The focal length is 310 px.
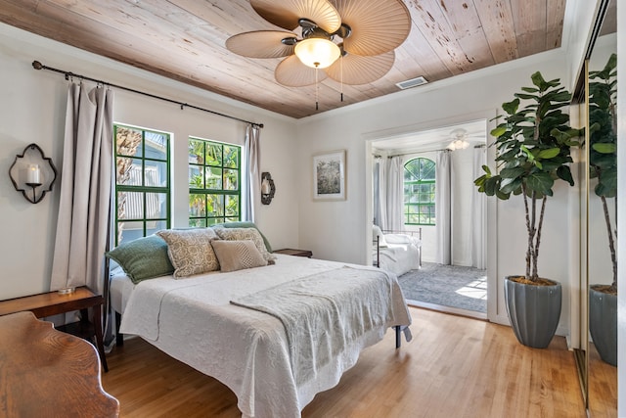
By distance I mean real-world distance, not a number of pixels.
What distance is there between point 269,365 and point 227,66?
2.69 metres

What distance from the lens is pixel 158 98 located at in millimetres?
3162

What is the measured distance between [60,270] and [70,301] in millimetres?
466

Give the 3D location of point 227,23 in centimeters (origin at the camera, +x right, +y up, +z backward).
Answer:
(-64, 138, -229)

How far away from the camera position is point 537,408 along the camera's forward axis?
1.84m

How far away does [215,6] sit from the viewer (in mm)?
2082

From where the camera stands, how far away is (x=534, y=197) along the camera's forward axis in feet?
8.59

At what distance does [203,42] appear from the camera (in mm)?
2541

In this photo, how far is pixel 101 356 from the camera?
7.59ft

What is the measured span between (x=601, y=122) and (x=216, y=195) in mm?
3533

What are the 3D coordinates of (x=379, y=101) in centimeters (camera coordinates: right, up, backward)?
(84, 136, -390)

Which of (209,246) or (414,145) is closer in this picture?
(209,246)

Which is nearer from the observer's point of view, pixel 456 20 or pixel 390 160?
pixel 456 20

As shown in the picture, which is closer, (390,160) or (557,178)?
(557,178)

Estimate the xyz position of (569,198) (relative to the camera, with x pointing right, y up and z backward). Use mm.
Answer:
(2203, 92, -2639)

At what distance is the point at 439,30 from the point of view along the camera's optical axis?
2.40m

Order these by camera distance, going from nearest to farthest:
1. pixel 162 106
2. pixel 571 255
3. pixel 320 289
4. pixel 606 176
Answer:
pixel 606 176, pixel 320 289, pixel 571 255, pixel 162 106

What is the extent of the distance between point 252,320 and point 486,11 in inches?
101

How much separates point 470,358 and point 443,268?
357cm

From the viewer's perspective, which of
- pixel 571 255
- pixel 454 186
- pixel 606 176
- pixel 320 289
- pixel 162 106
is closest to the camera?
pixel 606 176

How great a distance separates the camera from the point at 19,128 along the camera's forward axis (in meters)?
2.37

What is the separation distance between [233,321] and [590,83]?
2.36 meters

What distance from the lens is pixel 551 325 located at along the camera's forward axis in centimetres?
253
